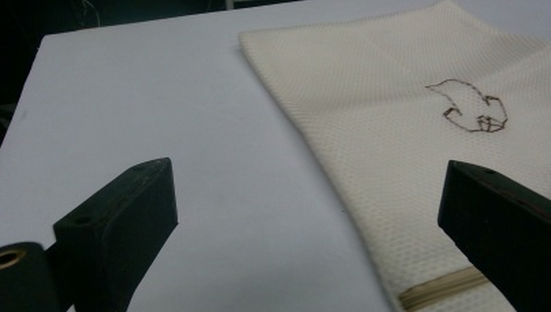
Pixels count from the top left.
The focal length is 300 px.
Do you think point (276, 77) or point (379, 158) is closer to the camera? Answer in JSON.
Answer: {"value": "point (379, 158)"}
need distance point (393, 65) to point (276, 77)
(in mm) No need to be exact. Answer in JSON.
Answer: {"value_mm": 121}
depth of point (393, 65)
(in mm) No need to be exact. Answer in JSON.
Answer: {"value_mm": 300}
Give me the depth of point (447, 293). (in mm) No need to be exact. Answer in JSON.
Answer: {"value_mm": 150}
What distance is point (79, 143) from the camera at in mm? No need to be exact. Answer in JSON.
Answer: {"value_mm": 236}
